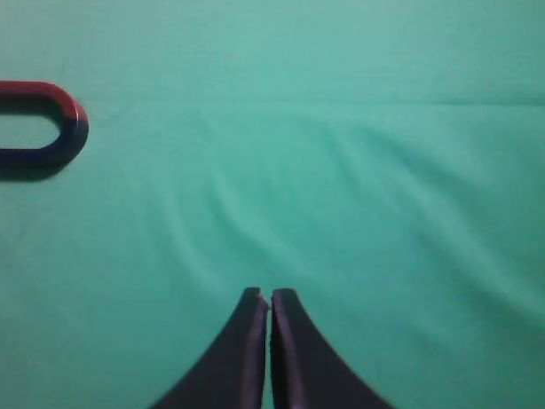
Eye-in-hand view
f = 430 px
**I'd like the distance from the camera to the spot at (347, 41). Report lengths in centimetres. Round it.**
38

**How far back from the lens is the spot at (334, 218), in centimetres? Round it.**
36

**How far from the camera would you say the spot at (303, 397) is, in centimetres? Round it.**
7

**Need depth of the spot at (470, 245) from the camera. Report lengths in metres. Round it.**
0.38

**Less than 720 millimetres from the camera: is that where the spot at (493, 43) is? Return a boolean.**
True

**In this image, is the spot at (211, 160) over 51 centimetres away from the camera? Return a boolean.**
False

